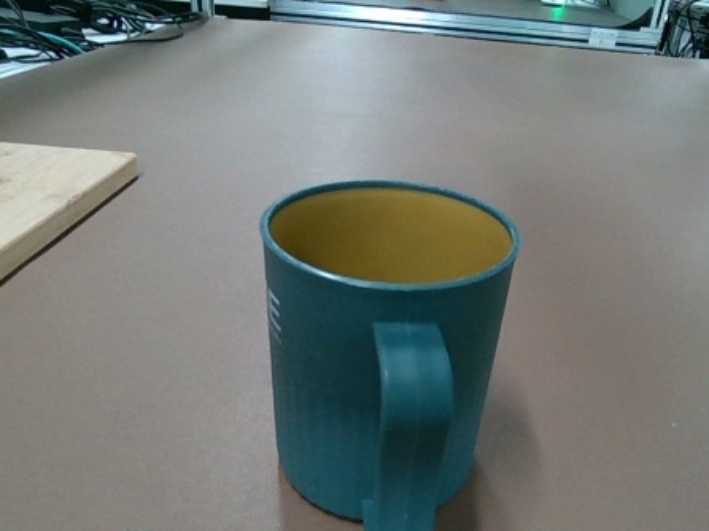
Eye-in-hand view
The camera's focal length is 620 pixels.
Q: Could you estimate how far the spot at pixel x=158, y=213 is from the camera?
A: 43.8 cm.
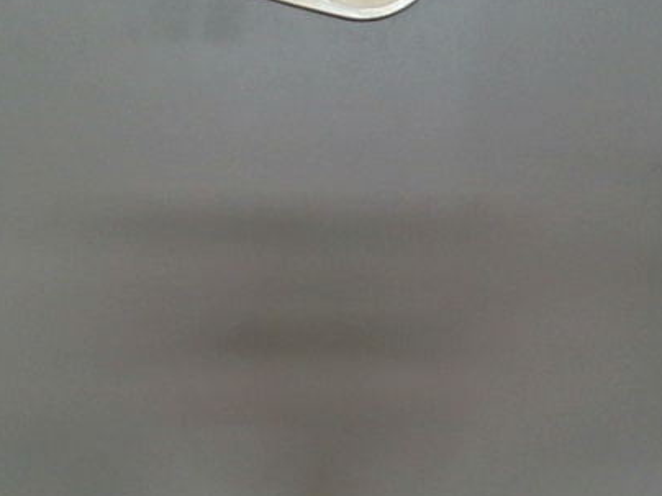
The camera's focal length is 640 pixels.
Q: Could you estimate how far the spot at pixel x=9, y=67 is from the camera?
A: 52.5 cm.
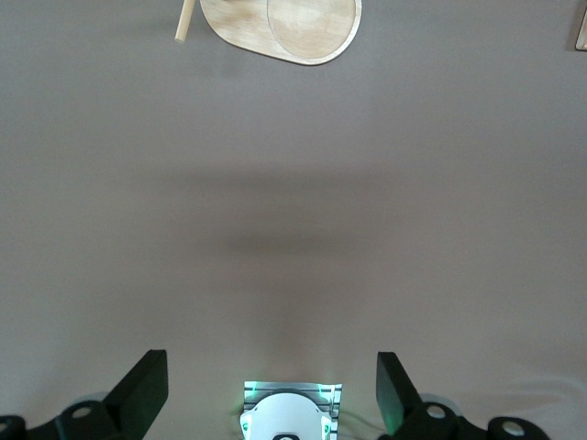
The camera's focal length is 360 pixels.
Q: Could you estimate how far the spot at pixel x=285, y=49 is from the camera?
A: 48.9 cm.
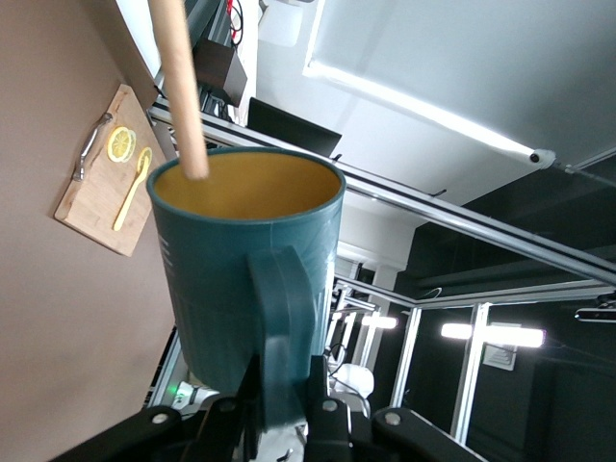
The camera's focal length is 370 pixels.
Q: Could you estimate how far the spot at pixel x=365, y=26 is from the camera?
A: 266.5 cm.
